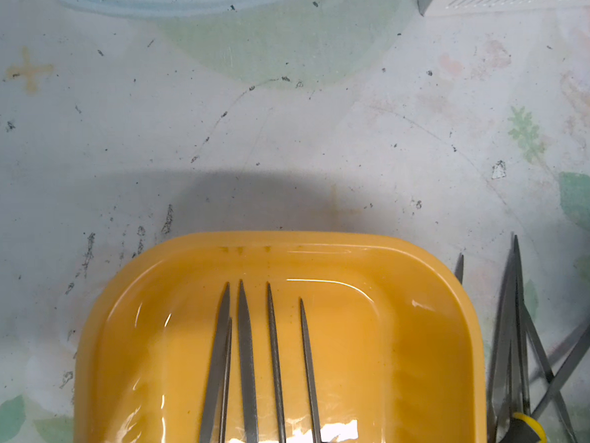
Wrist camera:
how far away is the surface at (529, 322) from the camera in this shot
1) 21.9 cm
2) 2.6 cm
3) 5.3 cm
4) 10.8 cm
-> 1) 21.9 cm
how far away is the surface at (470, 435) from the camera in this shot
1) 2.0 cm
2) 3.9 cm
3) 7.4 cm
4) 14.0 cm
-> 4) 14.0 cm
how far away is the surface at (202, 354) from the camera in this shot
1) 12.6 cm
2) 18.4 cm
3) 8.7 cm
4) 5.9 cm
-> 2) 18.4 cm
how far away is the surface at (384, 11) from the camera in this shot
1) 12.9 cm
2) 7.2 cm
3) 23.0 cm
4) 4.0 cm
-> 3) 23.0 cm
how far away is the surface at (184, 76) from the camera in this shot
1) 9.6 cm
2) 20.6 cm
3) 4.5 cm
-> 2) 20.6 cm
